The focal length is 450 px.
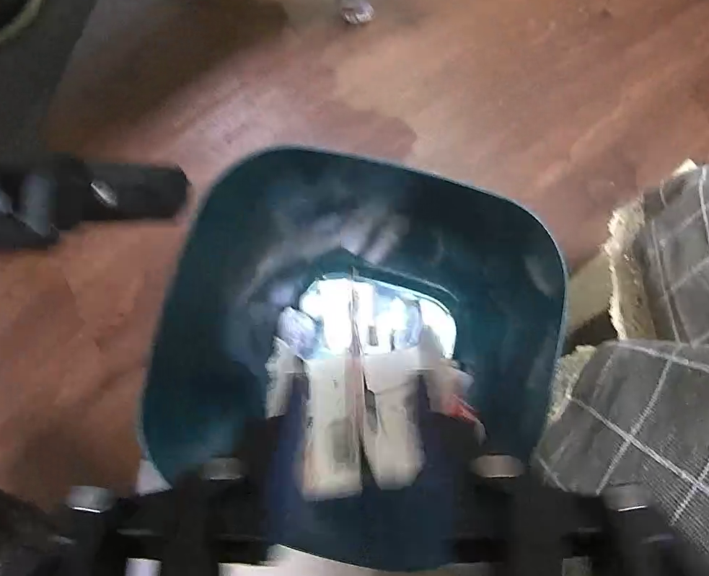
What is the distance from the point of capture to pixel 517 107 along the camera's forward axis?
55.6 centimetres

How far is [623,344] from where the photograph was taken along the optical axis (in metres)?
0.171

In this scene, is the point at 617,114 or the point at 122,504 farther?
the point at 617,114

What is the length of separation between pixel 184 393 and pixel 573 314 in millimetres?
447

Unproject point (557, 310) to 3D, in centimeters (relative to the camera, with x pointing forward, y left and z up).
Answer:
(23.3, -11.5, -1.3)

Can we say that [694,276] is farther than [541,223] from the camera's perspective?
No

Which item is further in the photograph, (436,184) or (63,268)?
(63,268)

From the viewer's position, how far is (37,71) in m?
0.634

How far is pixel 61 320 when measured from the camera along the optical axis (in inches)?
21.72

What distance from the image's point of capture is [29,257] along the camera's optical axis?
22.51 inches

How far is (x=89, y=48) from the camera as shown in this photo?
24.79 inches

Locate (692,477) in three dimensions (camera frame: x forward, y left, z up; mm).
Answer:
(93, -99, -57)

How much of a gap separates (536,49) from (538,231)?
50.0 centimetres

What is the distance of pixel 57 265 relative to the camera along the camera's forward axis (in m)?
0.565

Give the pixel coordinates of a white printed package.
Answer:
(359,417)

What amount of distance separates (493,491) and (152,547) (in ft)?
0.236

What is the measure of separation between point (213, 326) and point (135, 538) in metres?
0.254

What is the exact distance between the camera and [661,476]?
106mm
